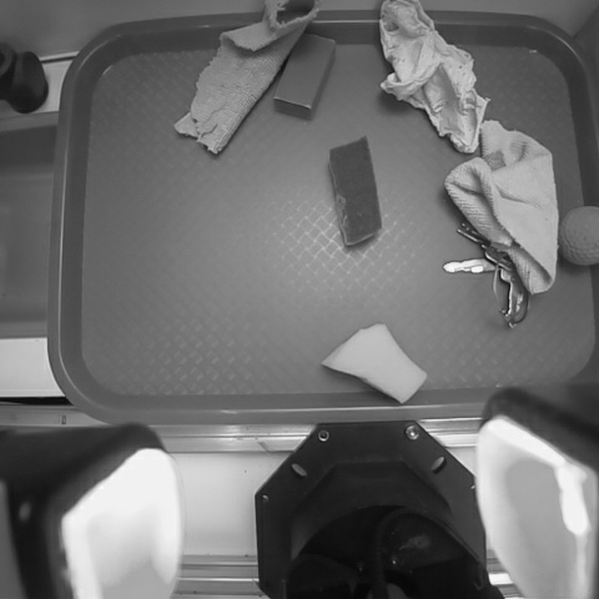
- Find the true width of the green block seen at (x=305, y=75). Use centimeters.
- In reality, the green block seen at (x=305, y=75) is 3.1cm wide.
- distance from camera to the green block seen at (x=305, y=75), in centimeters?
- The green block seen at (x=305, y=75) sits 29.3cm from the camera.
